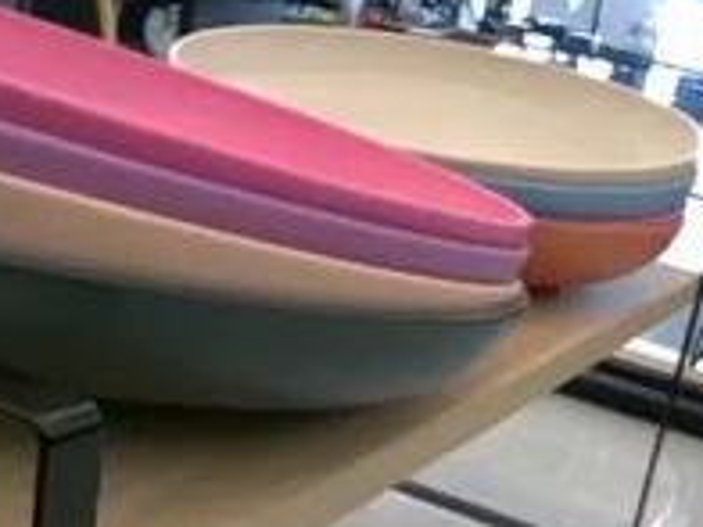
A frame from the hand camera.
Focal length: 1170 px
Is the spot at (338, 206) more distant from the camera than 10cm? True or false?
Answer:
true
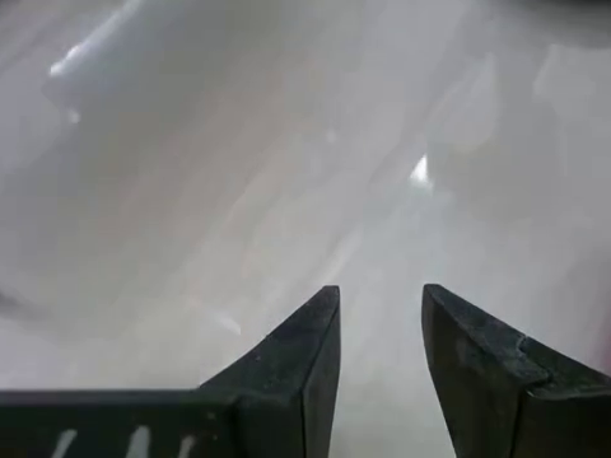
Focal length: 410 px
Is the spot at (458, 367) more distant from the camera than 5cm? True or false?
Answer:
true
